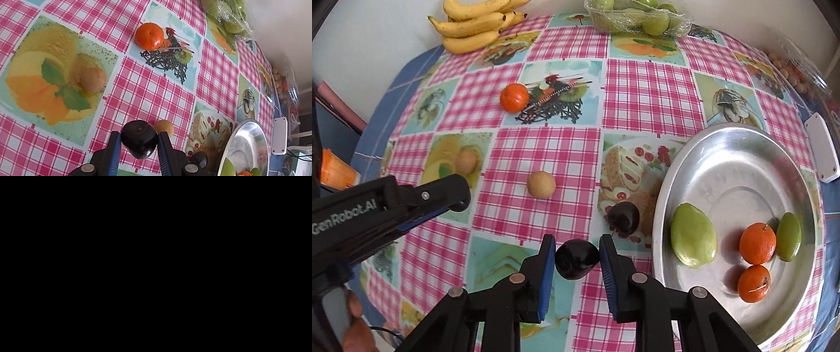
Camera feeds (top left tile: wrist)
How far is the dark plum near [140, 143] from where the picture was taken?
(A) 82 mm
(B) 117 mm
(B) 117 mm
How broad is the dark plum near [140, 143]?
(A) 47 mm
(B) 29 mm
(B) 29 mm
